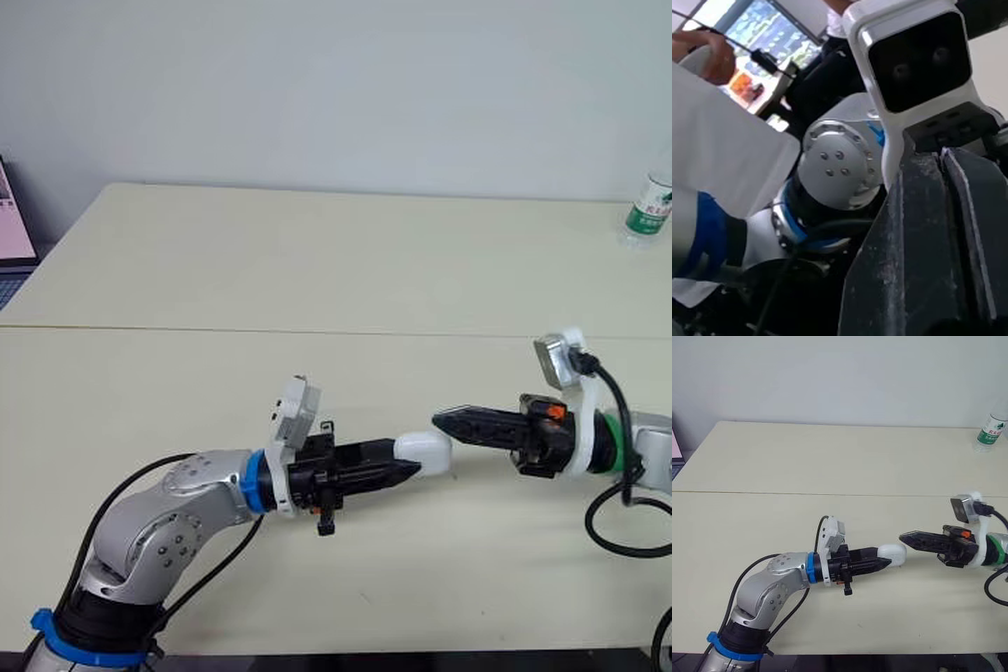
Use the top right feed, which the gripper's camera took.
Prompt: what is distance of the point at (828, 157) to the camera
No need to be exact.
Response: About 322 mm

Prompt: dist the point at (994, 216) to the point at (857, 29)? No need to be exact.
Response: About 131 mm

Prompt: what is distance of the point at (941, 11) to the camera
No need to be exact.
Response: About 179 mm

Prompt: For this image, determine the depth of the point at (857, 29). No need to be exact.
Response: About 184 mm

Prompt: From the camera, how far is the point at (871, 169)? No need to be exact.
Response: About 317 mm

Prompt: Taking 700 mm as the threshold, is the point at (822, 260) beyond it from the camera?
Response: No

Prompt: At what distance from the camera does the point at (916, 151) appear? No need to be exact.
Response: About 195 mm

